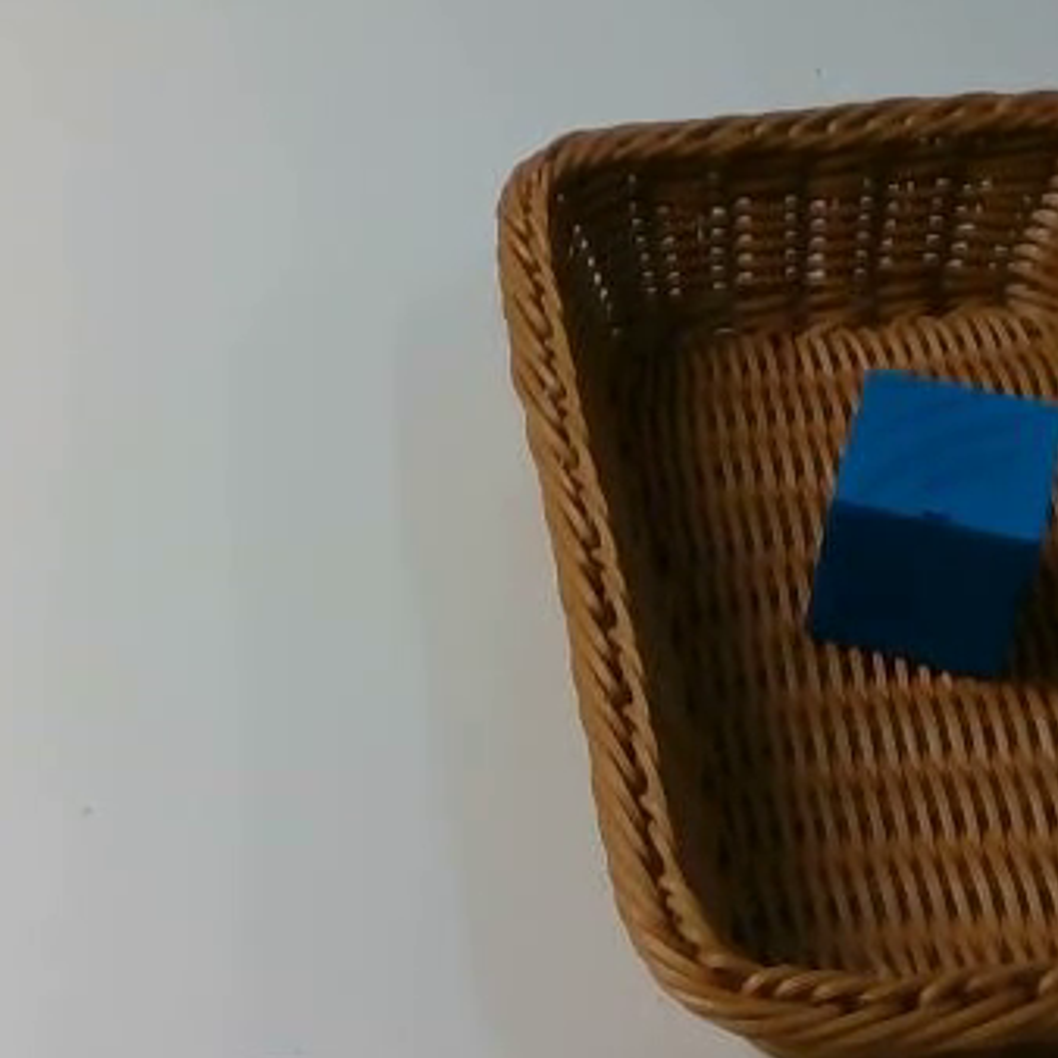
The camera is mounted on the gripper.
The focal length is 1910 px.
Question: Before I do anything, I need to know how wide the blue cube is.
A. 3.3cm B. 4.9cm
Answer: B

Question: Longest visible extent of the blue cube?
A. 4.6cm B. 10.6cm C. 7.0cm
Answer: C

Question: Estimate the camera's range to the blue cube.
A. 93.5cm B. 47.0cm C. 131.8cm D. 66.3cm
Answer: B

